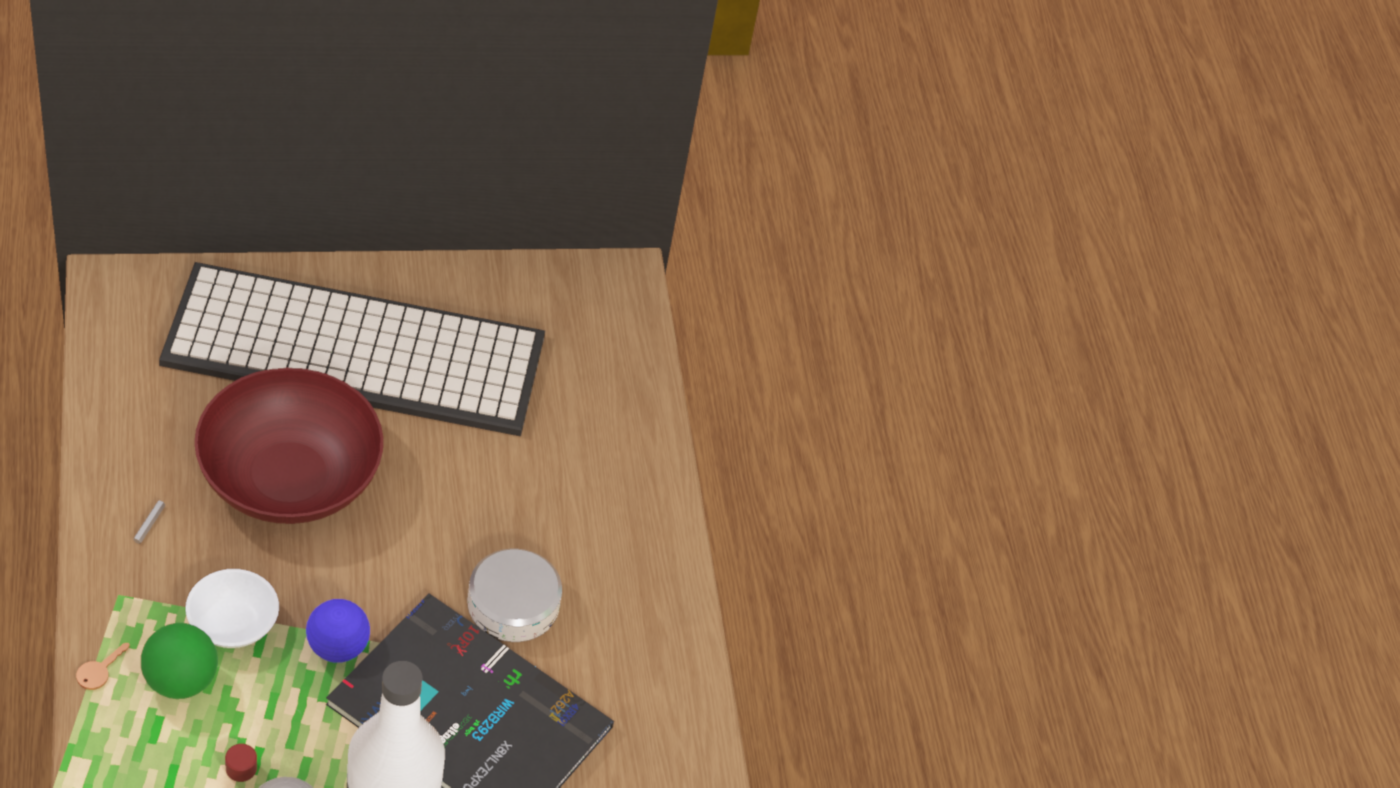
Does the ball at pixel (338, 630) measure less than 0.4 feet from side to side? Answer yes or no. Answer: yes
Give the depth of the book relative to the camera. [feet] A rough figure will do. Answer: roughly 7 feet
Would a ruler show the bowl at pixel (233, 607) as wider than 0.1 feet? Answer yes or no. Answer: yes
